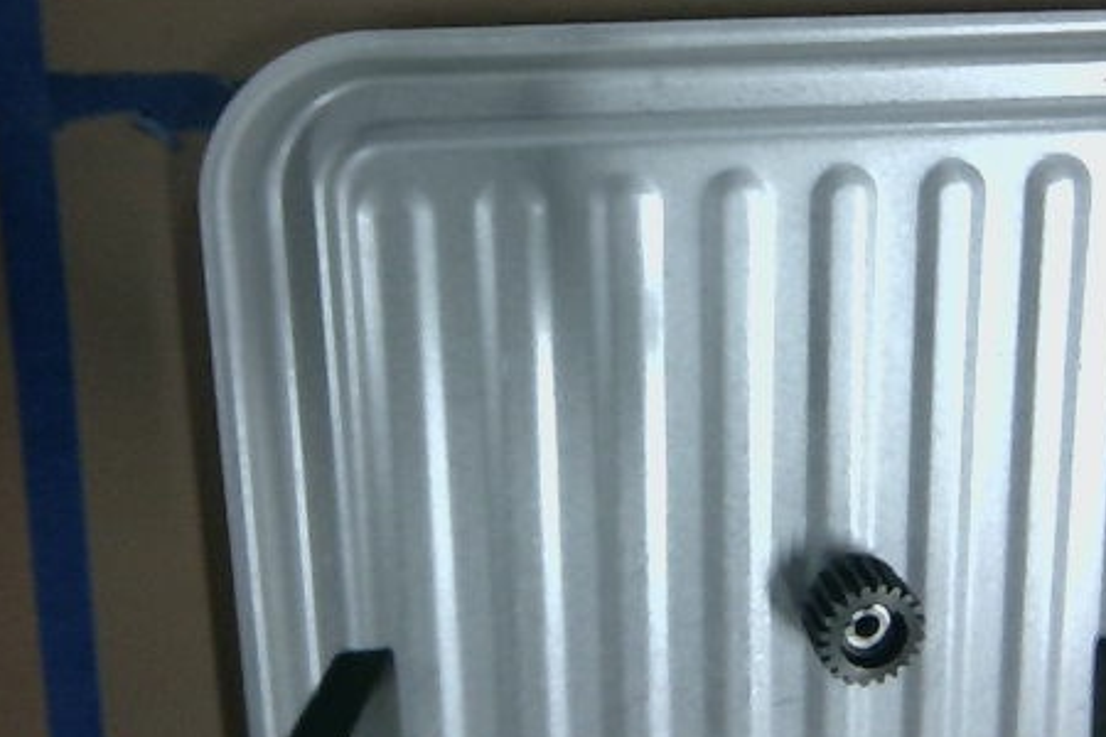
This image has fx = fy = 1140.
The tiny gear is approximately 2.3 centimeters in width.
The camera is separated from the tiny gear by 21.9 centimeters.
